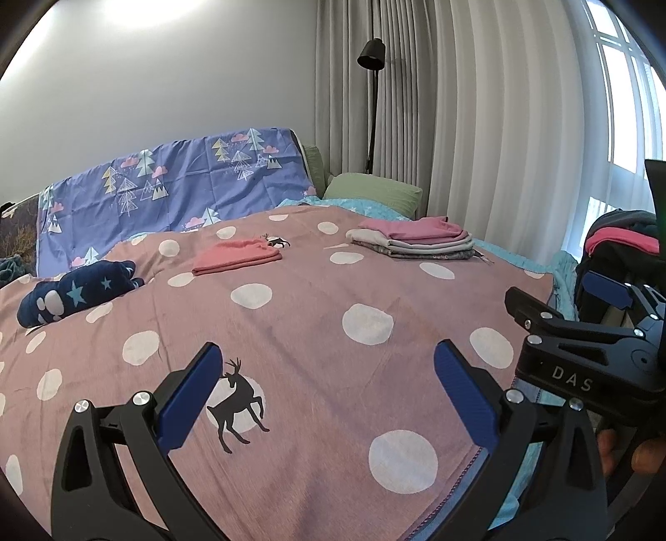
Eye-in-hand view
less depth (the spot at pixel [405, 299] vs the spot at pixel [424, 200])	spot at pixel [405, 299]
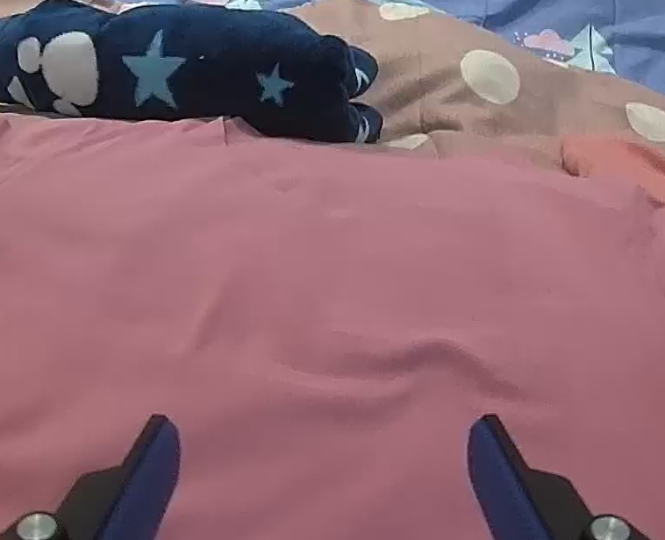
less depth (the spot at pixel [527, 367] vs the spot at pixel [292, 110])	spot at pixel [527, 367]
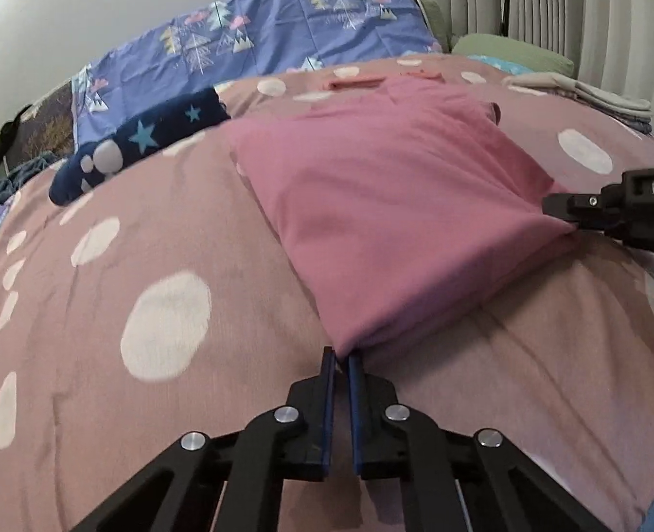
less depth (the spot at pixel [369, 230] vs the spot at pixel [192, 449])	spot at pixel [192, 449]
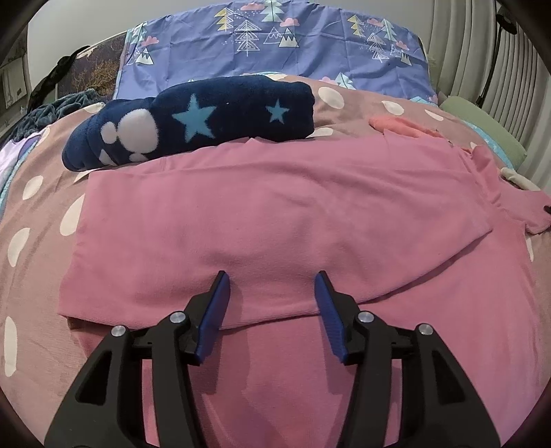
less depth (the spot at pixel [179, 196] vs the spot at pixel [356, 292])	spot at pixel [356, 292]
